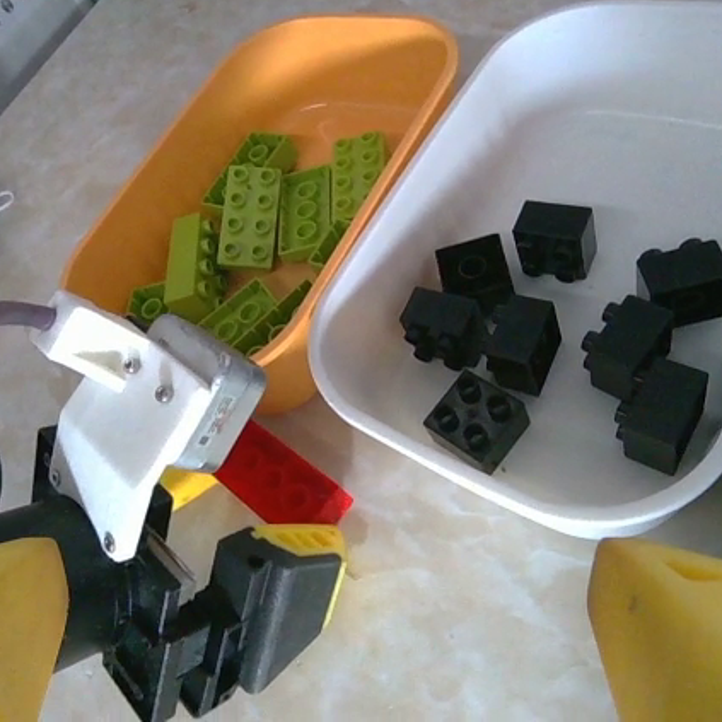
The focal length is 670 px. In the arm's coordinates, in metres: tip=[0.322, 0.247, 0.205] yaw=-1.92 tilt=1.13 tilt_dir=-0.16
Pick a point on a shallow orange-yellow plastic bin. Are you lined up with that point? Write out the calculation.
Shallow orange-yellow plastic bin: at (321, 81)
Spot straight below the gripper: (529, 717)
Error right in the image ~ -0.061 m
Error up in the image ~ 0.363 m
Image right, in the arm's axes = (cos(yaw), sin(yaw)) = (cos(-1.92), sin(-1.92)) = (-0.342, -0.940)
Image up, in the arm's axes = (-sin(yaw), cos(yaw)) = (0.940, -0.342)
Move = error right * image right + error up * image up = -0.061 * (-0.342, -0.940) + 0.363 * (0.940, -0.342) = (0.362, -0.067) m
Target = tip + move = (0.322, 0.247) + (0.362, -0.067) = (0.684, 0.180) m
Length of the move = sqrt(0.362**2 + (-0.067)**2) = 0.368 m
Lined up (within 0.02 m)? 0.368 >= 0.02, so no
